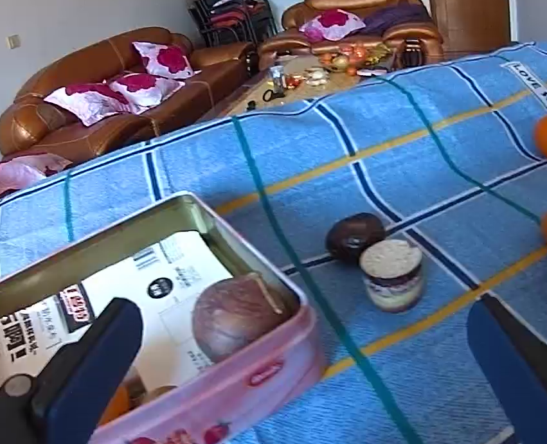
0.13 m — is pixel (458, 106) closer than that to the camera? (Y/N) N
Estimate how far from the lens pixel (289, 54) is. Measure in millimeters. It's roughly 2993 mm from the lens.
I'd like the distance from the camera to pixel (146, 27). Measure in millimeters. 3012 mm or so.
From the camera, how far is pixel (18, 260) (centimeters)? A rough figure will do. Pixel (18, 260) sits about 27 cm away.
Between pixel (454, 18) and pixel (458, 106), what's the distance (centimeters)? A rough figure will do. They're about 398 cm apart.
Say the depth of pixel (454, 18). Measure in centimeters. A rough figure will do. Depth: 335 cm.
